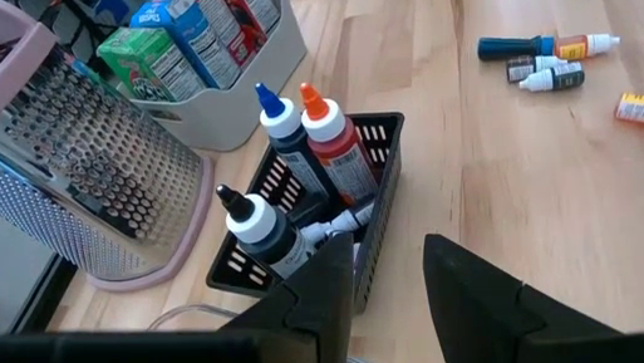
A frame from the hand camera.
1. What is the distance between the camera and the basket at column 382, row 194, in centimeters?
It's roughly 27.4 centimeters from the lens.
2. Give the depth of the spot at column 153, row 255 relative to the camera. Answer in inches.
It's 14.5 inches away.
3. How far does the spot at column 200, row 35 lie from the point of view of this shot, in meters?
0.411 meters, roughly.
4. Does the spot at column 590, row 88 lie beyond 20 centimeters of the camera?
yes
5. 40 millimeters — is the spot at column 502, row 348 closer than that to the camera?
no
